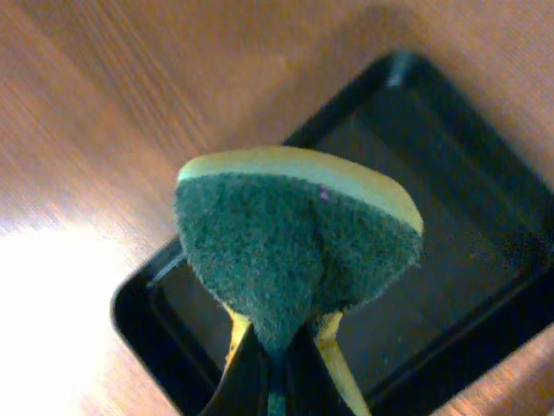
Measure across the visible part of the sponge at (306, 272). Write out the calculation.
True span: about 4.7 cm
Opposite edges: (179, 232), (378, 295)
Span in the image = sqrt((378 - 179)^2 + (295 - 232)^2) = 209 px
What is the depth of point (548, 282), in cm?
24.6
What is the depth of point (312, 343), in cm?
7.8
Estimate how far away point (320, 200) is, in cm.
7.7
